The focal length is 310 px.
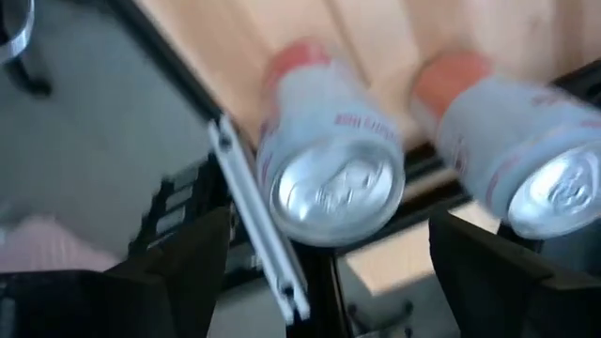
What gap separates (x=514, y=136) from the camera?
14.2 centimetres

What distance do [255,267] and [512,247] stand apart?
0.876 ft

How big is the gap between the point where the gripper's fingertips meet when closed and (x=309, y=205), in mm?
20

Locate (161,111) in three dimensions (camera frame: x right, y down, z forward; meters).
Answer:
(-0.449, -0.186, 0.958)

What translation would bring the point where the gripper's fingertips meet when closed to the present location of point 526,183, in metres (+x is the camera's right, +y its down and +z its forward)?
(0.089, -0.012, 0.026)

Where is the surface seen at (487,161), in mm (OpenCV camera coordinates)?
(92, -4, 151)

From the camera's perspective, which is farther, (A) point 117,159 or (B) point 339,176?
(A) point 117,159

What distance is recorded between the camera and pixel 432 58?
0.702ft

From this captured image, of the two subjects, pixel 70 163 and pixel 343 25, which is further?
pixel 70 163

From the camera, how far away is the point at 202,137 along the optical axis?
1017 millimetres

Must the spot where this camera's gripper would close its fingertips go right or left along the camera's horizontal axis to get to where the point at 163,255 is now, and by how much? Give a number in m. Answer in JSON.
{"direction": "left", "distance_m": 0.042}

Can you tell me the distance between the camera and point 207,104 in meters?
0.22

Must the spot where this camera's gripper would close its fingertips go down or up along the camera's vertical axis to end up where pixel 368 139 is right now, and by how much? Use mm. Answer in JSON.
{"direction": "up", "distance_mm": 29}

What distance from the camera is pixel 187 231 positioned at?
0.08 m

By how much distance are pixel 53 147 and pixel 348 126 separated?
4.110 ft

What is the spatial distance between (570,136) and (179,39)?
0.709 ft

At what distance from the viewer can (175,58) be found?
19.9 cm

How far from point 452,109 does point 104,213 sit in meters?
1.41

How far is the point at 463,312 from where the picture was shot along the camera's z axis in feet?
0.28

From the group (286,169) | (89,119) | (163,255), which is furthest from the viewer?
(89,119)

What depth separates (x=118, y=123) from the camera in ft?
3.20

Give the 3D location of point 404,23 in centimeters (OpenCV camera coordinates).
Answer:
(6.6, -9.6, 19.8)

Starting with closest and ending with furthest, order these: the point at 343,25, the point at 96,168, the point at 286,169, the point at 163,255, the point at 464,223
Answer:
the point at 163,255
the point at 464,223
the point at 286,169
the point at 343,25
the point at 96,168

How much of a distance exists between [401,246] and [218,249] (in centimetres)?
27.2

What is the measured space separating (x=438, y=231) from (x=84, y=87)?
42.91 inches

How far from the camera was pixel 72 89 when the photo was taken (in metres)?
0.89

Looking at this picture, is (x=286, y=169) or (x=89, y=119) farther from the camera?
(x=89, y=119)
